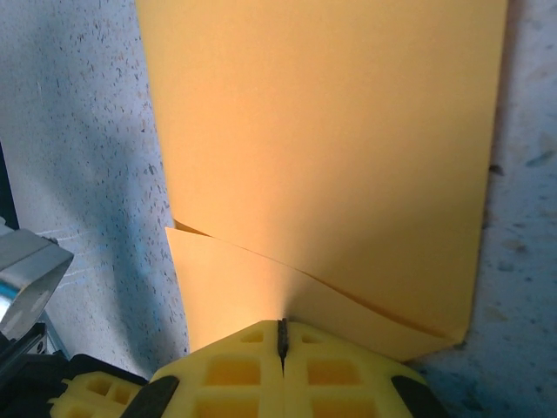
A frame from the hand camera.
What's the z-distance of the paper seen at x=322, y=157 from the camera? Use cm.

About 7.4 centimeters

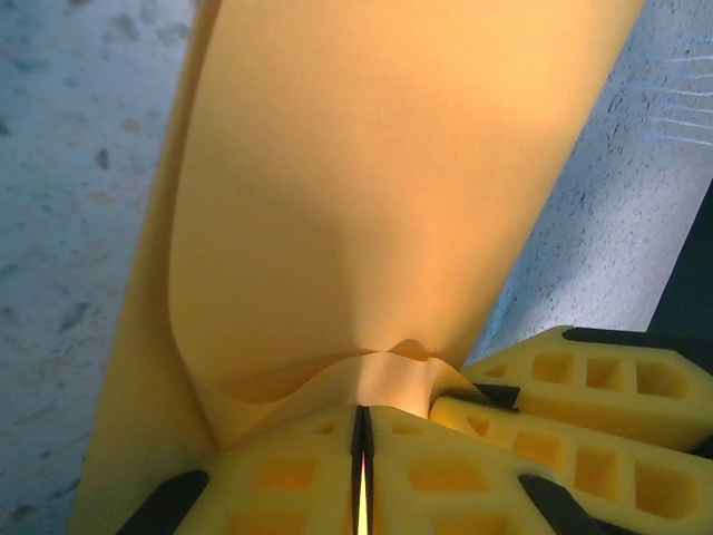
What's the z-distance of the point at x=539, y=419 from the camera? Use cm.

About 10.2 centimeters

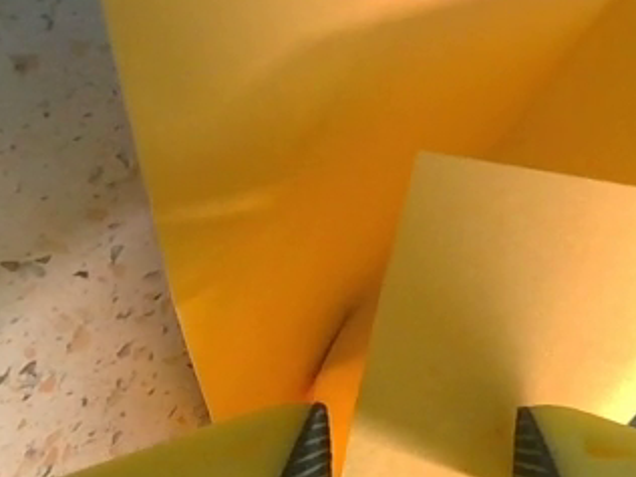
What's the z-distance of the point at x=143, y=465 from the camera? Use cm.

About 7.7 centimeters

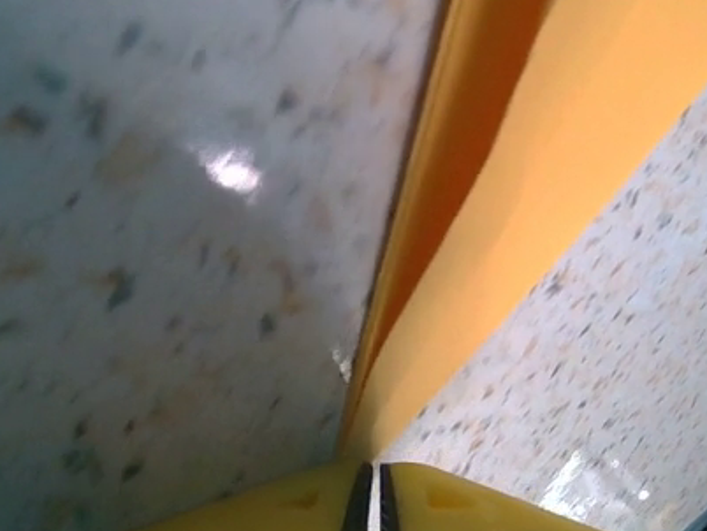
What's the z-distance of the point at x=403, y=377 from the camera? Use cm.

About 8.9 centimeters

